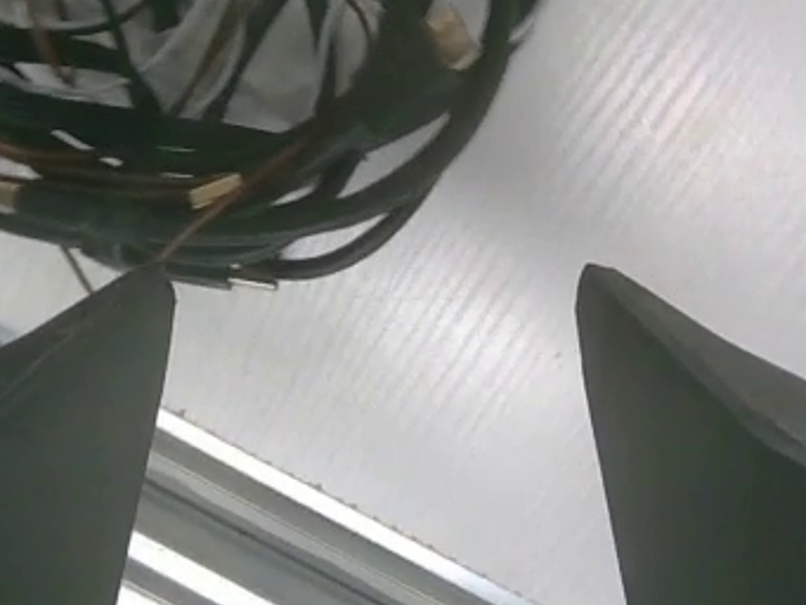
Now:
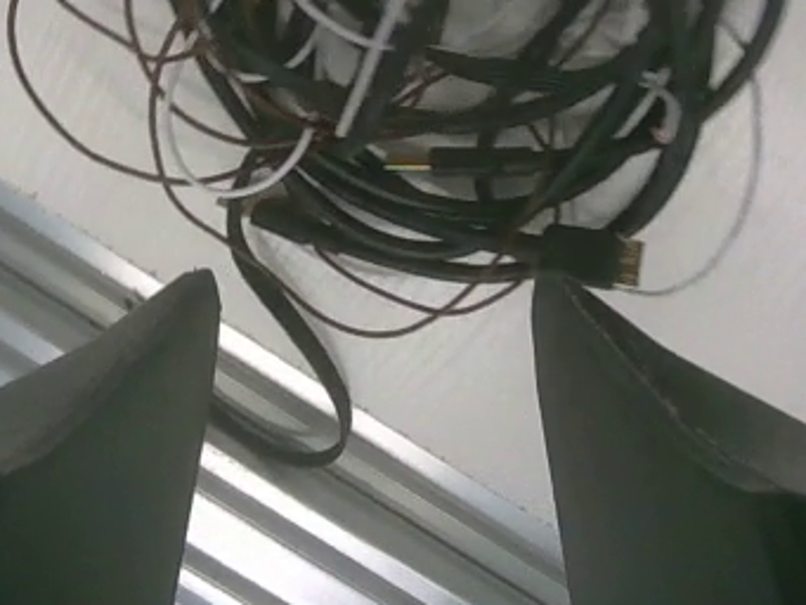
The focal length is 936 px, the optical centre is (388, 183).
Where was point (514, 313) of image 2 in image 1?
hidden
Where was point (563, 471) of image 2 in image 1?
on the gripper
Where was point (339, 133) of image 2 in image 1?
moved
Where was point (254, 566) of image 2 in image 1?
out of view
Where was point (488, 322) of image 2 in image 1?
hidden
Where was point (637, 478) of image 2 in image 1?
on the gripper
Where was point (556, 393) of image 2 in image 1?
on the gripper
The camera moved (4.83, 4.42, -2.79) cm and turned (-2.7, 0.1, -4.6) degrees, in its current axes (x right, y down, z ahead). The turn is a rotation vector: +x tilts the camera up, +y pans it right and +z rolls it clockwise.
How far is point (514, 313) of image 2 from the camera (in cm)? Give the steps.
Match in image 1: hidden, so can't triangulate
Estimated depth ~ 30.0 cm
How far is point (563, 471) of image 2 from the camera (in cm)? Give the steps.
Match in image 1: it moves with the camera, so can't triangulate
Estimated depth ~ 12.6 cm
